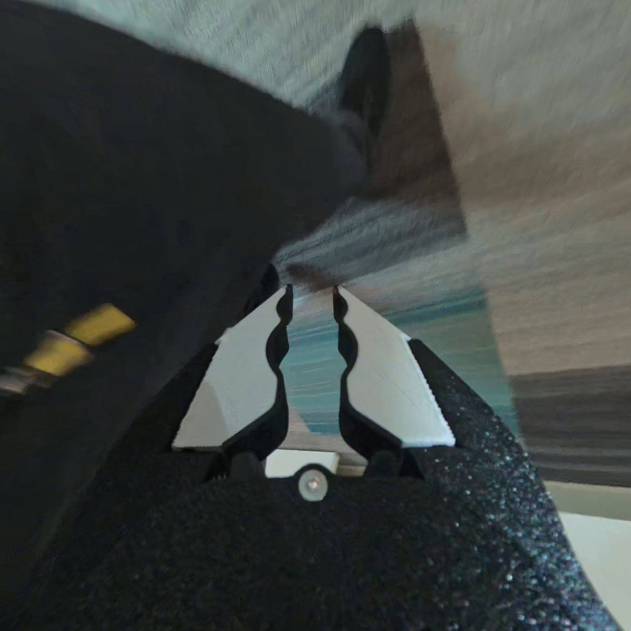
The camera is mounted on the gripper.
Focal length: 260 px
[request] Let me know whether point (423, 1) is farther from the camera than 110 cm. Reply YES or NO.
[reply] NO
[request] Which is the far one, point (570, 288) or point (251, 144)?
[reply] Point (570, 288) sits farther back.
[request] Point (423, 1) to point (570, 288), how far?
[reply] Best guess: 67.6 cm.
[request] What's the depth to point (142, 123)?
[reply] Its depth is about 15.1 cm.
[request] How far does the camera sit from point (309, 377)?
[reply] Close to 117.9 cm.
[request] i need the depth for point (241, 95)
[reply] Roughly 21.2 cm from the viewpoint.
